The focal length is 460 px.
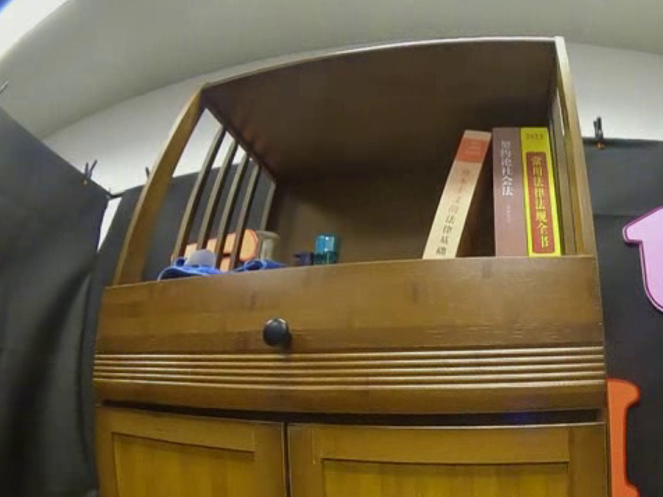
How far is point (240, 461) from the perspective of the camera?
1.293 feet

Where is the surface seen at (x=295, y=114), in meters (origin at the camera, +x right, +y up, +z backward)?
(-0.085, 0.282, -0.813)

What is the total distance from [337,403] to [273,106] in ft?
2.05

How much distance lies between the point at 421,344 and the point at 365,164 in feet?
2.09

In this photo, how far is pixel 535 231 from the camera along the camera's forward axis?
54.3 cm

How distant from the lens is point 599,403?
0.29 metres

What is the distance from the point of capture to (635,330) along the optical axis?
73.8 cm

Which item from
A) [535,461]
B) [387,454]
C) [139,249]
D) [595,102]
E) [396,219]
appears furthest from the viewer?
[595,102]

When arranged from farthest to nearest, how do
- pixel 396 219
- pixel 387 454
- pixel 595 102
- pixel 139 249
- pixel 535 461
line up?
pixel 595 102 > pixel 396 219 > pixel 139 249 > pixel 387 454 > pixel 535 461

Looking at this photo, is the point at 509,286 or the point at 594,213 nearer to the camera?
the point at 509,286

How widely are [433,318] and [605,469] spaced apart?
0.22 metres

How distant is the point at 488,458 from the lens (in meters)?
0.31

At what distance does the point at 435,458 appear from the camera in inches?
12.98

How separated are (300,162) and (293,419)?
2.233ft

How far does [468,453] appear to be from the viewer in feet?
1.05

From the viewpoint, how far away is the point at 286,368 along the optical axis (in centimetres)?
40.8

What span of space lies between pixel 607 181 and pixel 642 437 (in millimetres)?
699

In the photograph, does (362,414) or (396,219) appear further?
(396,219)

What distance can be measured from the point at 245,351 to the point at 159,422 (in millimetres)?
143

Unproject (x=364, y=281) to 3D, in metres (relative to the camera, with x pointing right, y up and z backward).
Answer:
(0.031, -0.036, -0.422)

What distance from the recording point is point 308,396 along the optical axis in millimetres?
390

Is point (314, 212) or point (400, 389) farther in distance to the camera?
point (314, 212)

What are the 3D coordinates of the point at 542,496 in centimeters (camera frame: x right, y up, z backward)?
(16.2, -23.3, -28.4)
